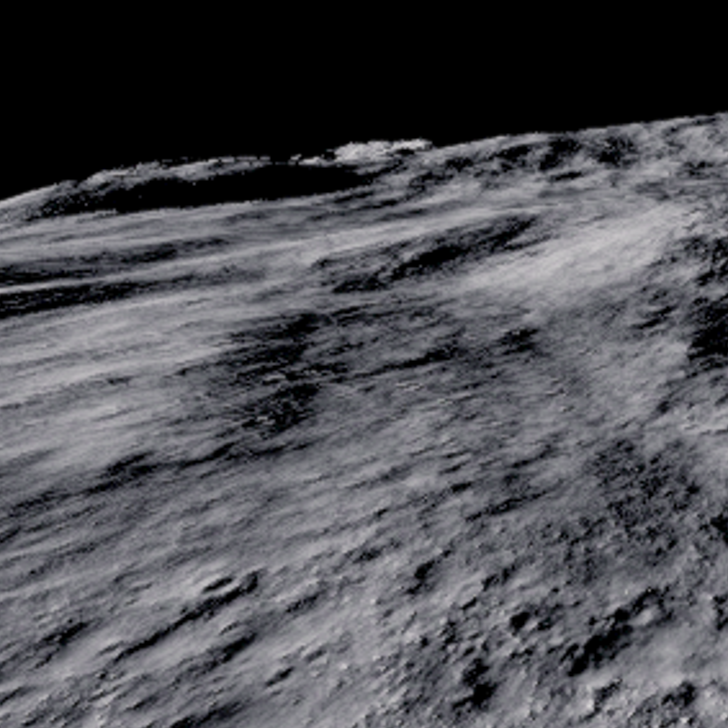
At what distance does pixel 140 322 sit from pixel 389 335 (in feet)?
38.1

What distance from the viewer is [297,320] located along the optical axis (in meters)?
31.2

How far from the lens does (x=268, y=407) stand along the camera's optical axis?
20.1 meters

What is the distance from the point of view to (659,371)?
1988cm

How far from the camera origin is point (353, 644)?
31.9 ft

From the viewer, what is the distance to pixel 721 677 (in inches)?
316

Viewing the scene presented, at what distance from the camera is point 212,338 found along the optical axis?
28845mm

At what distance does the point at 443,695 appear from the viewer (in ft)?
28.1

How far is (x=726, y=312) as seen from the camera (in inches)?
979

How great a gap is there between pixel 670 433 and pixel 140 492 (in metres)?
9.58

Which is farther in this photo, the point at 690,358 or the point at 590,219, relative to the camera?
the point at 590,219

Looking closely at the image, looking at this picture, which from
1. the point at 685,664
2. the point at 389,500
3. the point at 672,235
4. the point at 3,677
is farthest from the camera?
the point at 672,235

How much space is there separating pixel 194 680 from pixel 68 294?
39.1 meters

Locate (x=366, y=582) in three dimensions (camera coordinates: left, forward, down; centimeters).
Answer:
(-14, 1109, 266)

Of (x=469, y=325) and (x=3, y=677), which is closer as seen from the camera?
(x=3, y=677)

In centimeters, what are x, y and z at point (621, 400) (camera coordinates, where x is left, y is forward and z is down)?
(-583, 1814, 79)

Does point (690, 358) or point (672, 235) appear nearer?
point (690, 358)

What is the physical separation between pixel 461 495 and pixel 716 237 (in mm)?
28439

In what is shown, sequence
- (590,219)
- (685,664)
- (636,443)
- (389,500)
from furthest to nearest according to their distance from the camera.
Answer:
1. (590,219)
2. (636,443)
3. (389,500)
4. (685,664)

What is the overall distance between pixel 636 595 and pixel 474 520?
3098 mm

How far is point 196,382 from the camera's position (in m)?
23.1

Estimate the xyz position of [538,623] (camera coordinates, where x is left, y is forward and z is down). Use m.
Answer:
(-2.00, 9.48, 2.81)

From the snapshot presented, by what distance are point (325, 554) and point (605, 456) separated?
5.36 metres
